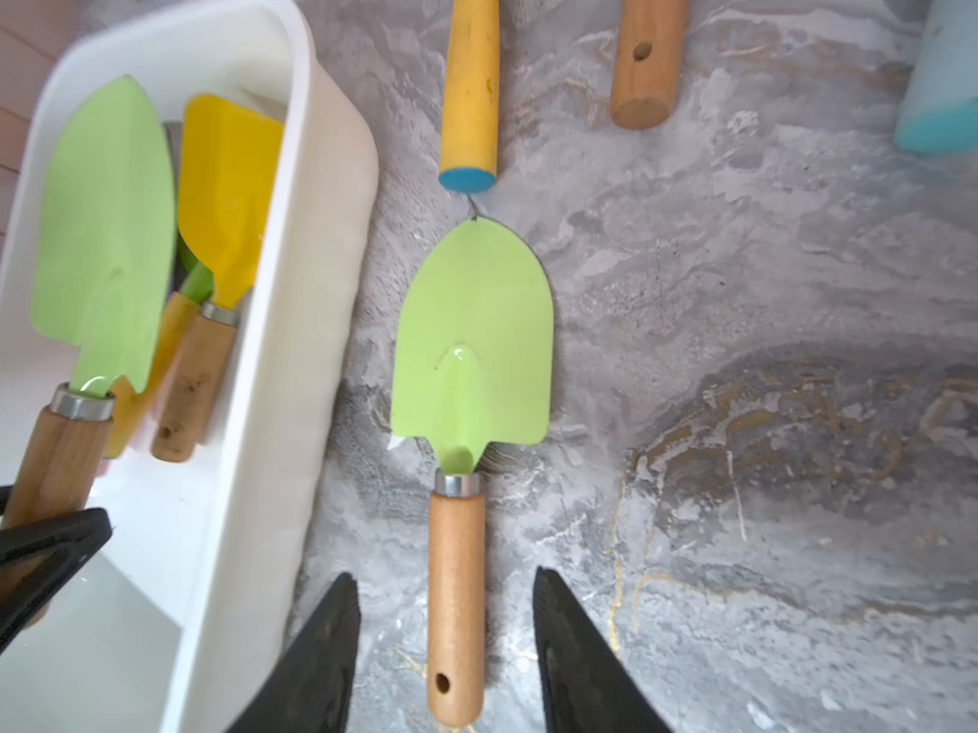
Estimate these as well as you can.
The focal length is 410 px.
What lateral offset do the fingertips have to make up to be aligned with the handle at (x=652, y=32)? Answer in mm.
right by 68 mm
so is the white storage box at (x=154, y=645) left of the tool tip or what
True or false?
true
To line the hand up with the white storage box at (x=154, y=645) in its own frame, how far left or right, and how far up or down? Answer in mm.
left by 183 mm / down by 169 mm
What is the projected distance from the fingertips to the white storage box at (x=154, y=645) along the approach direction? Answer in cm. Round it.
9 cm
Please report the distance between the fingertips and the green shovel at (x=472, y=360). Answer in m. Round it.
0.09 m
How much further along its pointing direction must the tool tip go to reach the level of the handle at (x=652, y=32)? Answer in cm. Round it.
11 cm
